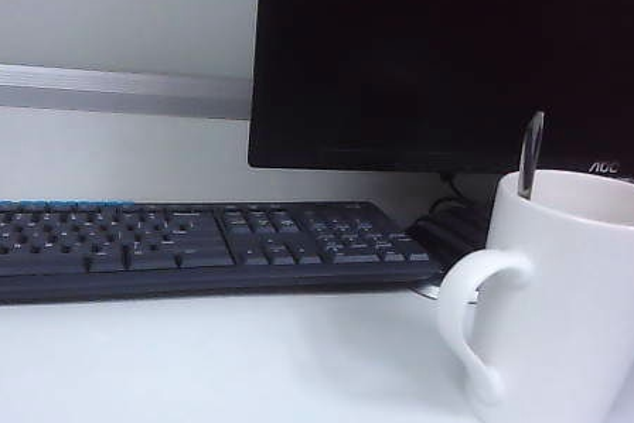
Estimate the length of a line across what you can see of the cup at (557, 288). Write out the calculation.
Real size: about 14.3 cm
Edges: (484, 422), (618, 179)
Apparent size = sqrt((618 - 484)^2 + (422 - 179)^2) = 277 px
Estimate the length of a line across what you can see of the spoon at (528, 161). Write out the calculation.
Real size: about 3.9 cm
Edges: (522, 197), (537, 112)
Apparent size = sqrt((537 - 522)^2 + (197 - 112)^2) = 86 px
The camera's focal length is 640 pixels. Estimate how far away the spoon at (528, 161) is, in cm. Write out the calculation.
Distance from the camera = focal length * real size / apparent size = 640 * 3.9 / 86 = 29.0 cm
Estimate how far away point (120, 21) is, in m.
0.576
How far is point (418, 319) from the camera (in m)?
0.436
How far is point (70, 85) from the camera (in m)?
0.573
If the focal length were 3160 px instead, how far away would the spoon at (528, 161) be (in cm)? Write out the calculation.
Distance from the camera = focal length * real size / apparent size = 3160 * 3.9 / 86 = 143.3 cm
